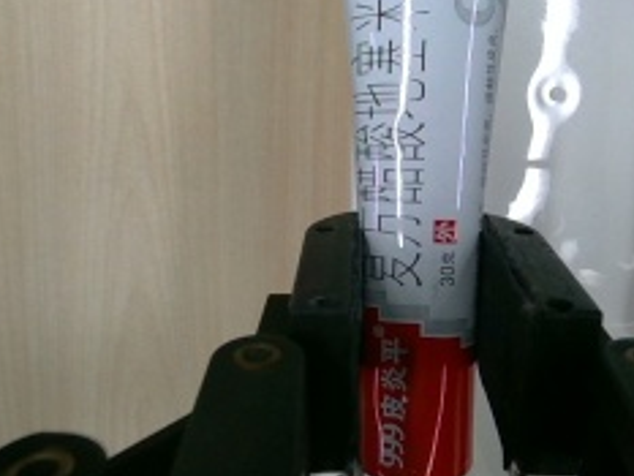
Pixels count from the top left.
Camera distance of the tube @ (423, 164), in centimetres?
Roughly 9 cm from the viewpoint.
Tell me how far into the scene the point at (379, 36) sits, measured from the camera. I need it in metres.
0.08 m.
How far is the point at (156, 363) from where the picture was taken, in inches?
Somewhere near 11 in.
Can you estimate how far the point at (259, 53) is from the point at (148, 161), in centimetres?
approx 7 cm
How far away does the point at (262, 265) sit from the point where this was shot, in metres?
0.27 m from the camera.
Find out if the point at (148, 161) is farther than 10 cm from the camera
Yep
